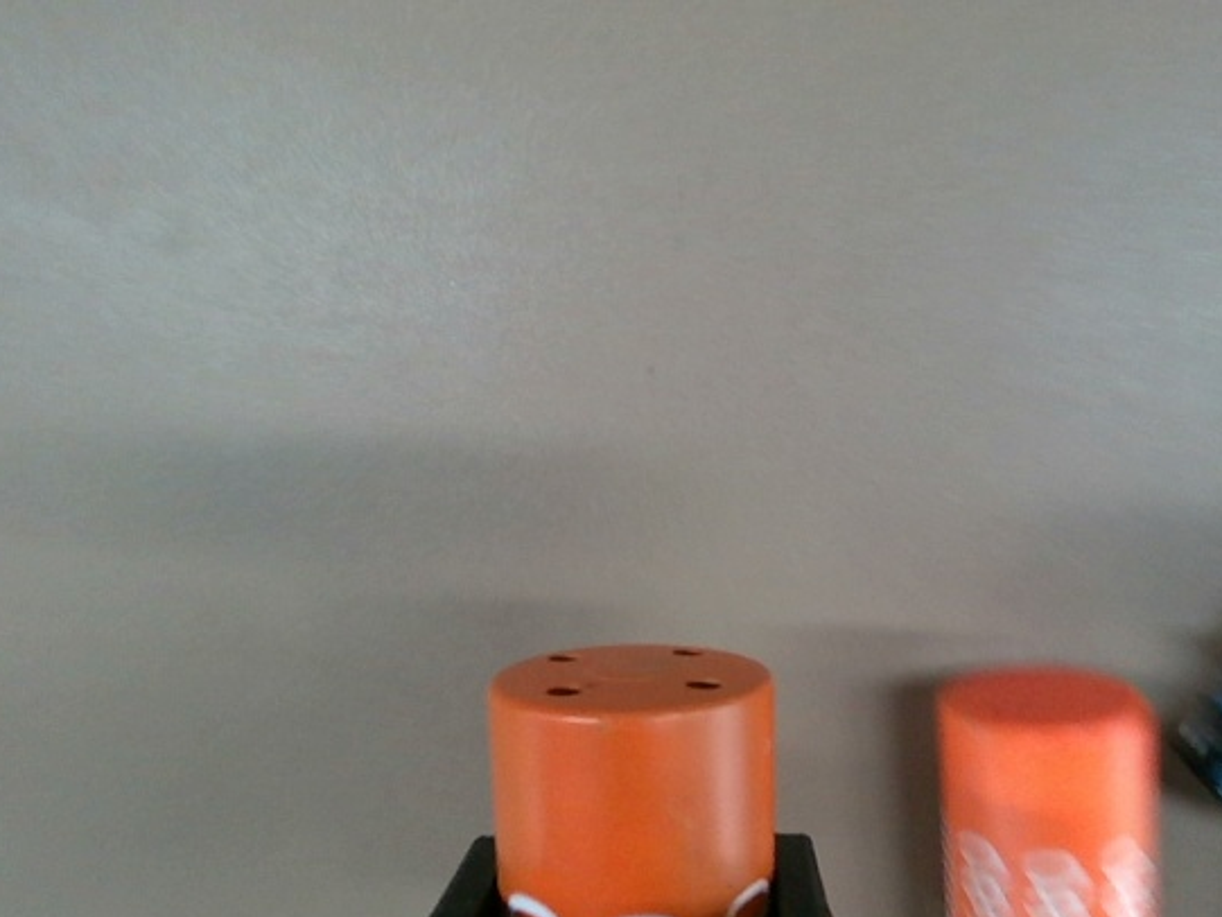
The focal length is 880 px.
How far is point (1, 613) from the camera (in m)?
0.246
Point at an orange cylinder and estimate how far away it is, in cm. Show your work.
Location: (1049, 746)
Edge pixels: (945, 854), (1155, 854)
Size in the image = 1155 - 945 = 210 px
Real size ≈ 4.7 cm
Depth = focal length * real size / size in the image = 880 * 4.7 / 210 = 19.7 cm
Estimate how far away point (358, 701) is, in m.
0.241
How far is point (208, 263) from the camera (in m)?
0.222
